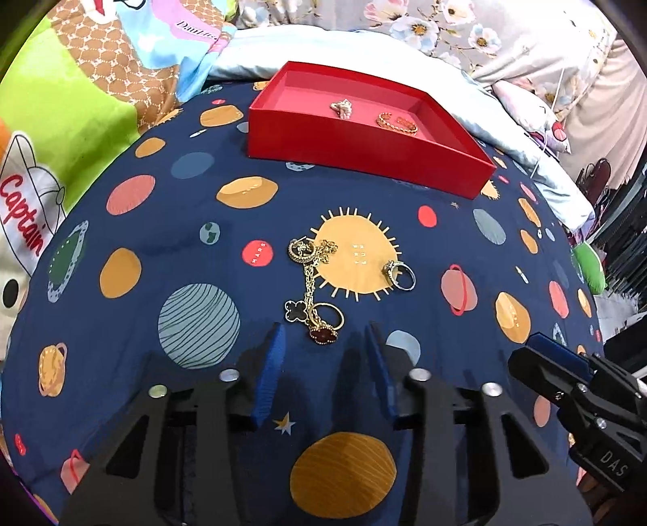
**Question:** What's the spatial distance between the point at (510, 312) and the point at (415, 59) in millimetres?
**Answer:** About 1057 millimetres.

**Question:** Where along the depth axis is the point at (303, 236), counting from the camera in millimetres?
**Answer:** 164 millimetres.

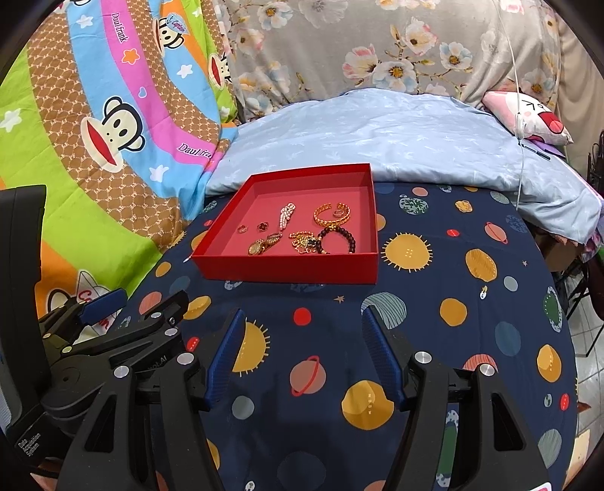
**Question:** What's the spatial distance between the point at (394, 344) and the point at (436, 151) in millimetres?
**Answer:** About 531 millimetres.

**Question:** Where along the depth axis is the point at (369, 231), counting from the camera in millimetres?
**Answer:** 331 millimetres.

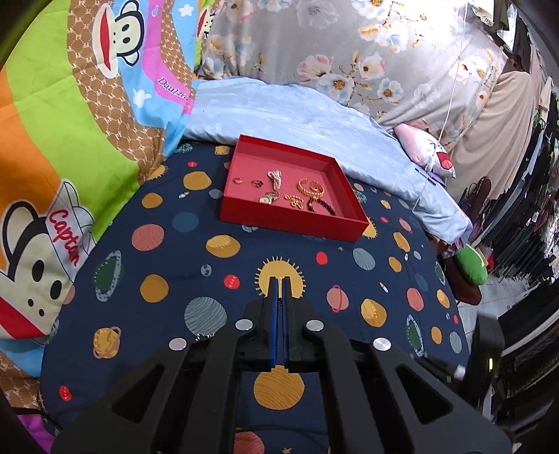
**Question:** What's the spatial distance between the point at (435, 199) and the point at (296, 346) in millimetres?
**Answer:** About 880 millimetres.

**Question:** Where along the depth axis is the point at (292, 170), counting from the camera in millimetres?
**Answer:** 492 millimetres.

